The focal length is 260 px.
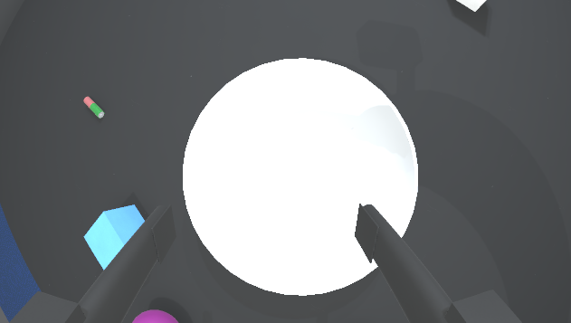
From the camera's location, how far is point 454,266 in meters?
0.226

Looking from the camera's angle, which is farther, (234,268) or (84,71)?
(84,71)

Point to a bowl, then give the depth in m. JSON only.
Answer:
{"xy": [297, 174], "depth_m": 0.244}

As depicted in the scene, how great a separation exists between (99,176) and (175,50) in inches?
7.48

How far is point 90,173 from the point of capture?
0.926 ft

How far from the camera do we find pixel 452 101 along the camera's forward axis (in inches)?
8.98

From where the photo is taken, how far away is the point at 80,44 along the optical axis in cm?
29.0

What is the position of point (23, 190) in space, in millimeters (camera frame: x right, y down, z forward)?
(-491, 47, 311)

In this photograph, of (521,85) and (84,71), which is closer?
(521,85)

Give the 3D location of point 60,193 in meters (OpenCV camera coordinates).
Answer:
(-0.345, 0.045, 0.293)

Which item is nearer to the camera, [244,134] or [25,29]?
[244,134]

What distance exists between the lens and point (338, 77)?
0.661 ft

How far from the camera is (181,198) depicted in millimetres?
263

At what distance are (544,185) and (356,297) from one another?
0.274m

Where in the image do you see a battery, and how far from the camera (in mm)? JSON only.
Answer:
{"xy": [94, 107], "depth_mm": 271}

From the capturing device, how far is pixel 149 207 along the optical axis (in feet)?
0.882

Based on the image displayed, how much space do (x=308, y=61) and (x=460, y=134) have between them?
17.2 centimetres

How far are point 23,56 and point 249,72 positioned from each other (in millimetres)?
557

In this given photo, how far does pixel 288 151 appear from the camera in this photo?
0.245 m

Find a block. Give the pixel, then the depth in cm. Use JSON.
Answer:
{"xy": [112, 232], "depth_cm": 21.7}
